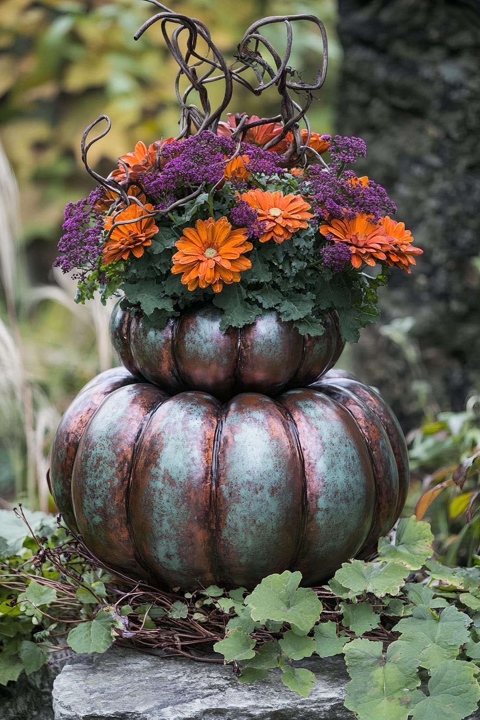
**Question:** Quick check: width of the orange gerbera daisy seen at (211, 254)? [inches] Format: JSON
**Answer:** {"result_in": 3.1}

**Question:** Give me the width of the flower arrangement seen at (237, 201), please. [inches] Format: JSON
**Answer:** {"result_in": 13.4}

**Question:** How distant is the orange gerbera daisy seen at (211, 254) from the flower arrangement seen at (237, 201)? [inches] Format: JSON
**Answer:** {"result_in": 2.4}

**Question:** depth from camera for the flower arrangement seen at (237, 201)
[inches] Format: JSON
**Answer:** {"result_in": 39.4}

